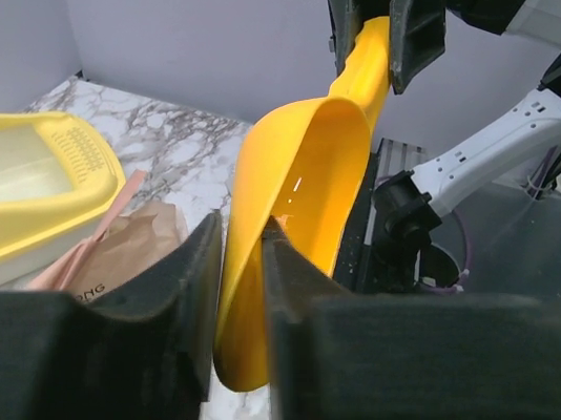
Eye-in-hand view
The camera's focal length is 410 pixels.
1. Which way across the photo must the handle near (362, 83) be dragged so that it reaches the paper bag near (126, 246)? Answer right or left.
Left
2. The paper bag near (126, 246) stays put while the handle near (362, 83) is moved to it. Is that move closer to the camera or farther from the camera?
Farther
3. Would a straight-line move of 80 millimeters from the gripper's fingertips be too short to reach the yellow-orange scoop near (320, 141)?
No
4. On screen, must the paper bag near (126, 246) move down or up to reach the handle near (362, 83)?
Up
